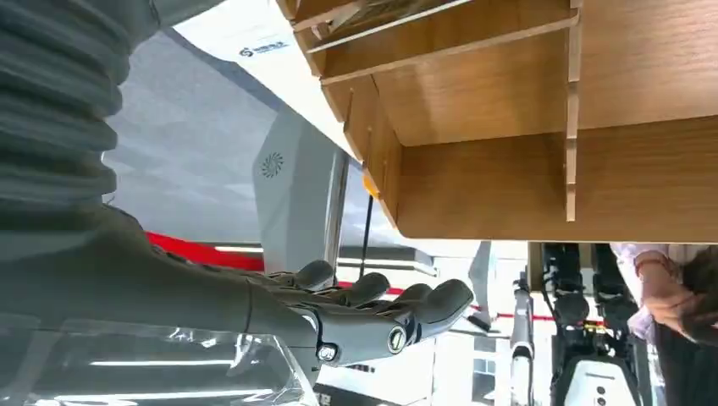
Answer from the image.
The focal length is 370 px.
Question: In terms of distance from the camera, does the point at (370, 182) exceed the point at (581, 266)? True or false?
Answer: false

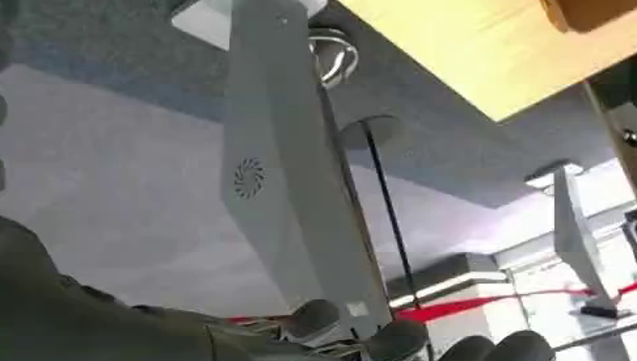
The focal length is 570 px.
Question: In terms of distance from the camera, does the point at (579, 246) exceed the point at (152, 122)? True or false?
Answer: true

